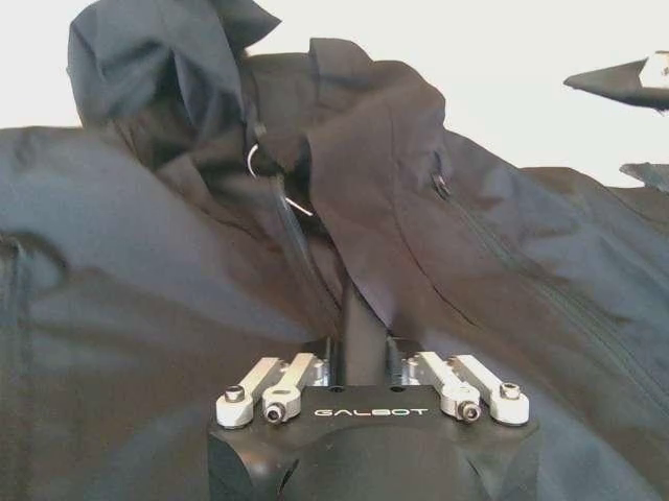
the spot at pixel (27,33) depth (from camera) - 32.4 cm
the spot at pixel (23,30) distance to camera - 32.3 cm
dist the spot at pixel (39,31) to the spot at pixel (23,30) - 1.1 cm
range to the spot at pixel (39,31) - 33.1 cm
